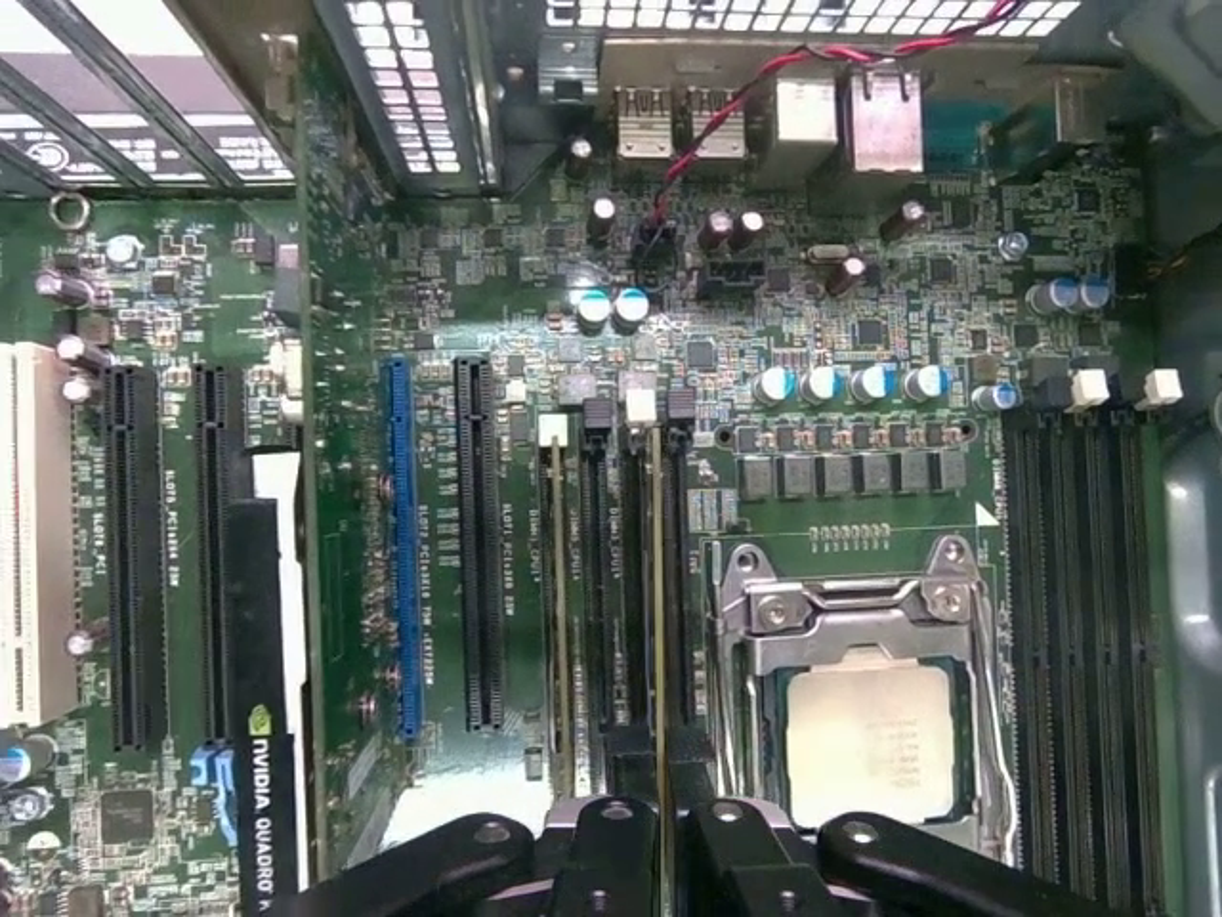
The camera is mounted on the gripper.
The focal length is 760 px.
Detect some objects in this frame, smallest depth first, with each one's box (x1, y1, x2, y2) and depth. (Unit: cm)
- white expansion slot: [0, 342, 78, 728], 16.6 cm
- black expansion slot: [101, 365, 168, 749], 17.6 cm
- black expansion slot: [193, 365, 252, 741], 17.6 cm
- blue expansion slot: [384, 357, 424, 739], 18.2 cm
- black expansion slot: [453, 357, 504, 732], 18.5 cm
- green motherboard: [0, 46, 1157, 917], 18.7 cm
- black memory slot: [663, 426, 695, 724], 18.7 cm
- black memory slot: [537, 449, 571, 753], 18.7 cm
- metal CPU socket bracket: [714, 537, 1016, 862], 18.8 cm
- black memory slot: [580, 451, 613, 730], 18.9 cm
- black expansion slot: [580, 397, 622, 778], 18.9 cm
- black memory slot: [621, 434, 653, 724], 19.0 cm
- black memory slot: [1006, 426, 1062, 881], 19.8 cm
- black memory slot: [1043, 430, 1098, 888], 20.0 cm
- black memory slot: [1113, 424, 1167, 911], 20.0 cm
- black memory slot: [1077, 432, 1132, 904], 20.1 cm
- black expansion slot: [1004, 411, 1165, 915], 20.1 cm

